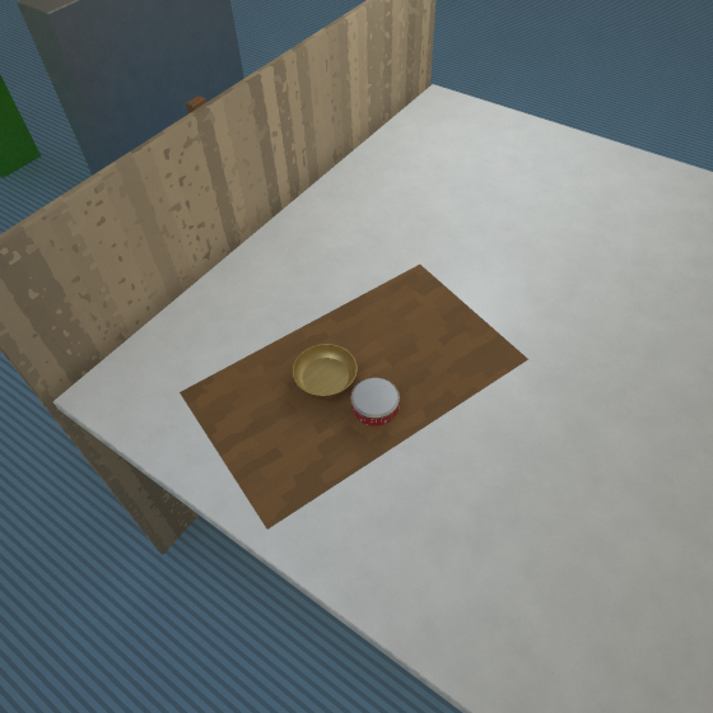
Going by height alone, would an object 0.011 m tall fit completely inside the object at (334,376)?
Yes.
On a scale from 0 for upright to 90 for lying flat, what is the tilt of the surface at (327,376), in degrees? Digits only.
90
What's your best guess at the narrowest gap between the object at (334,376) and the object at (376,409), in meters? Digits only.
0.010
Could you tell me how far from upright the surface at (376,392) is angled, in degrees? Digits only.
90
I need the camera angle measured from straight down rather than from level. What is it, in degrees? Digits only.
38
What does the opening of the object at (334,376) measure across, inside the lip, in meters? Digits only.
0.114
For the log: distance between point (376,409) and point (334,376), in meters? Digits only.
0.123
